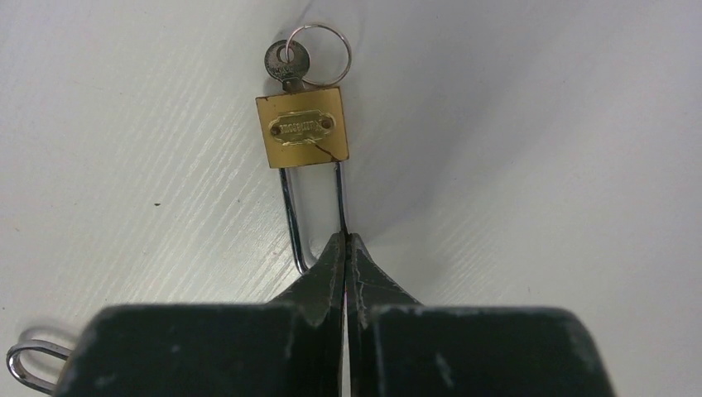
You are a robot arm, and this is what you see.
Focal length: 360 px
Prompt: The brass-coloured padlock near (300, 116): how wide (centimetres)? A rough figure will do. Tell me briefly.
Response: That'd be about 3 cm.

